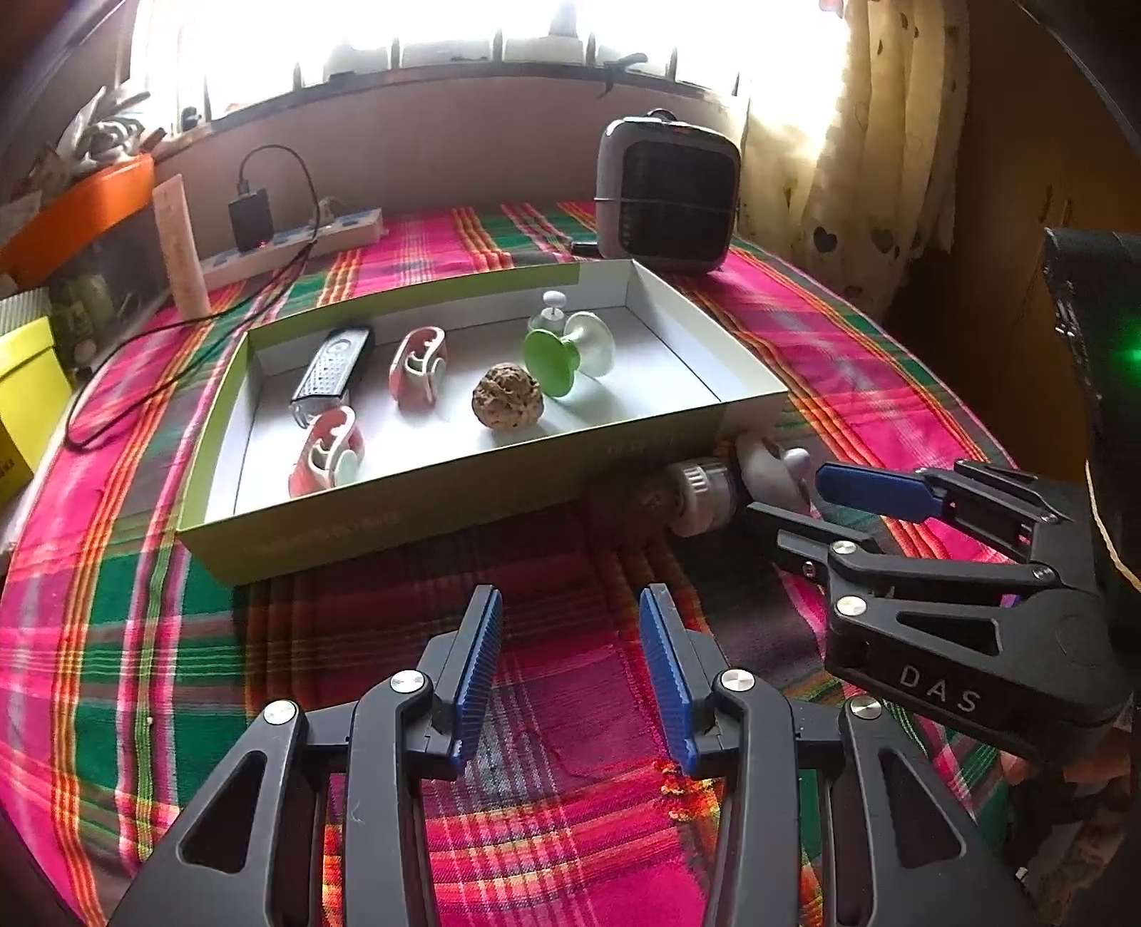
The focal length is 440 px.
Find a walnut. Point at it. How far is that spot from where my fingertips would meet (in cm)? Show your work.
Where the fingertips would meet: at (569, 599), depth ≈ 13.1 cm
Walnut: at (505, 397), depth ≈ 16.7 cm
Forward = object depth − fingertip depth = 16.7 − 13.1 = 3.6 cm
Right of the fingertips ≈ -2.5 cm
Down from the fingertips ≈ -6.9 cm
Distance = √(forward² + right² + down²) = √(3.6² + (-2.5)² + (-6.9)²) = 8.2 cm
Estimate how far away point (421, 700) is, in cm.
7.2
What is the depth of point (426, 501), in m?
0.134
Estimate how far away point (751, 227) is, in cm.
64.9
